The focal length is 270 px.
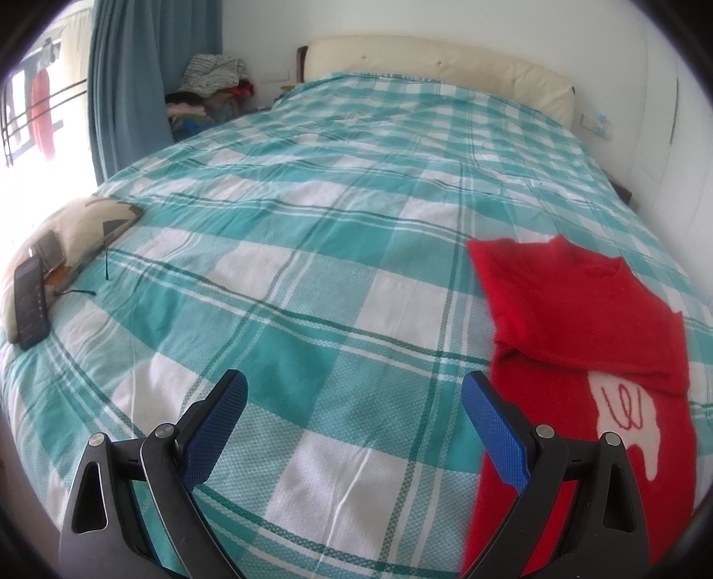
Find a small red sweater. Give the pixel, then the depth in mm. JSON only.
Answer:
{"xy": [579, 312], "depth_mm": 234}

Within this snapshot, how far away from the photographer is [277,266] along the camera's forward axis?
289 millimetres

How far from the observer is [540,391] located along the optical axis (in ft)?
0.594

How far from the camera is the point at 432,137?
2.552ft

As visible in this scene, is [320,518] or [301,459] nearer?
[320,518]

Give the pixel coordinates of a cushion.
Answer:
[76,232]

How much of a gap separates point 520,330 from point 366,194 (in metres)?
0.288

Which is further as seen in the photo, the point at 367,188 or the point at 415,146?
the point at 415,146

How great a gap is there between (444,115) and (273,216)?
1.070m

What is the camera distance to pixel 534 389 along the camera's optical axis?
183 millimetres

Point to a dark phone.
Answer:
[31, 303]

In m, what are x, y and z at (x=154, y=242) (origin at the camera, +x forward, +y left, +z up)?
(0.332, 0.300, 0.081)

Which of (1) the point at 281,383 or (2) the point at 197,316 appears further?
(2) the point at 197,316

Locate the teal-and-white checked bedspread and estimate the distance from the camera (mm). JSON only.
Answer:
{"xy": [312, 267], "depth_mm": 286}

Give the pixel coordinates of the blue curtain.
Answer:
[134,89]

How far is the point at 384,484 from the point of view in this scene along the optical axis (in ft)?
0.473

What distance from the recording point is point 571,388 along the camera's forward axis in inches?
6.98

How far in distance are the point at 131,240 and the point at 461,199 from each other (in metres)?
0.550

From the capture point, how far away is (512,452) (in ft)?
0.211

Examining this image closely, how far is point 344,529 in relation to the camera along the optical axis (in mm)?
121

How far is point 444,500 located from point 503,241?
299mm

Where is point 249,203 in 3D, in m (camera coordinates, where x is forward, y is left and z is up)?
(0.388, 0.160, 0.143)
